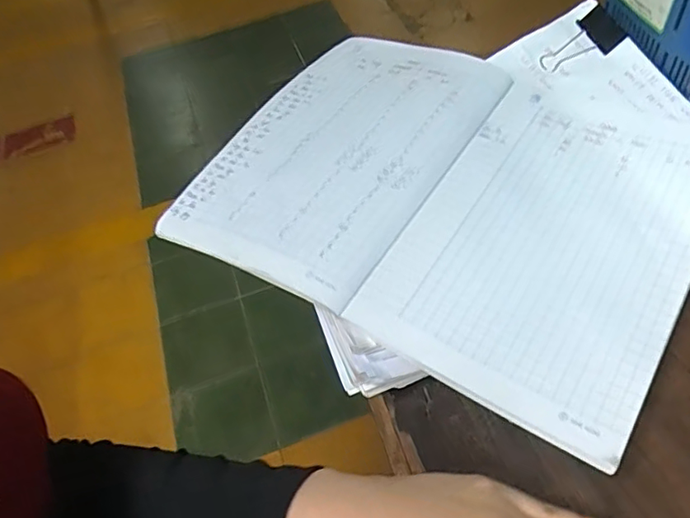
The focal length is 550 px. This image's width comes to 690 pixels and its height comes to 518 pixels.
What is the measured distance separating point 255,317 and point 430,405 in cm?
92.9

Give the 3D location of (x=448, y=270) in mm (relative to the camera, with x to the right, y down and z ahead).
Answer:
(66, 8, 342)

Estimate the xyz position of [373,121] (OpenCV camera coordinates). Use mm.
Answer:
(22, -101, 412)

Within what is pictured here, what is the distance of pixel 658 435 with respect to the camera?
0.294m

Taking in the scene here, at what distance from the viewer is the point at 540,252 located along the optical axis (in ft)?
1.129

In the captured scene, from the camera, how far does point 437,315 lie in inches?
12.82

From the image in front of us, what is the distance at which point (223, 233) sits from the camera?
15.01 inches

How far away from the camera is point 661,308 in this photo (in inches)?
12.18

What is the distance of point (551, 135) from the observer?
15.65 inches

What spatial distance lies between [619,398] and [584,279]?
0.077 m

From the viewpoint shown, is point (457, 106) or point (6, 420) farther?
point (457, 106)

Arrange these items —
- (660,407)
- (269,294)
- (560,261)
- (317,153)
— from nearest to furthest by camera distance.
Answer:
1. (660,407)
2. (560,261)
3. (317,153)
4. (269,294)

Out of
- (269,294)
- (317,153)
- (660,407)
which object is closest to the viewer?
(660,407)

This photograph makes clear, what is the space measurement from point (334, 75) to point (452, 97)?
11.1 centimetres

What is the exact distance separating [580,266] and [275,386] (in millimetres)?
1006

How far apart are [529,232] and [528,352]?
84mm

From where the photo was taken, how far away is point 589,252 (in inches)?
13.46

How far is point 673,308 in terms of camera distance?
1.013 feet

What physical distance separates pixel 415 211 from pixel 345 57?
19.0 centimetres

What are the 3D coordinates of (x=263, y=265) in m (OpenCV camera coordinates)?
(-0.051, 0.004, 0.351)

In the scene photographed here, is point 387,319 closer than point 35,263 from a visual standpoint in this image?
Yes

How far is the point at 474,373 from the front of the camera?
1.006 ft
